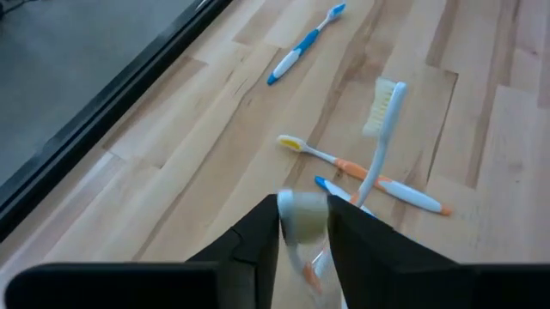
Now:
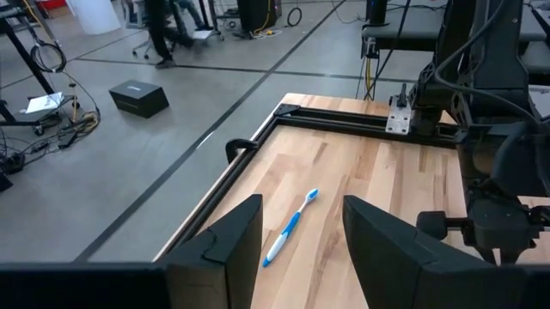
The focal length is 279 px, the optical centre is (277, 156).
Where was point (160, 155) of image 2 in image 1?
[156, 13]
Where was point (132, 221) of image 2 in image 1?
hidden
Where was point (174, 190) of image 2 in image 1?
hidden
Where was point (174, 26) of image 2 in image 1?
out of view
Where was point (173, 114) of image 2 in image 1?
out of view
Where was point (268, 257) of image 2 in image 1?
[275, 73]
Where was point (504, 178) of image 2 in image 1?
out of view
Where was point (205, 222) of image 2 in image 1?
[199, 36]
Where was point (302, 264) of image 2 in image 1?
[317, 84]
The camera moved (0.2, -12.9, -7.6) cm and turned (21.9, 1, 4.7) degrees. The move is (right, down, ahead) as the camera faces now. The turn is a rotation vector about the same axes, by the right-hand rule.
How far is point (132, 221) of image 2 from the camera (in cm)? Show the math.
Same point in image 1: hidden, so can't triangulate
Estimated depth ≈ 167.2 cm
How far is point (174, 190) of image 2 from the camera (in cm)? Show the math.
Same point in image 1: hidden, so can't triangulate
Estimated depth ≈ 183.8 cm
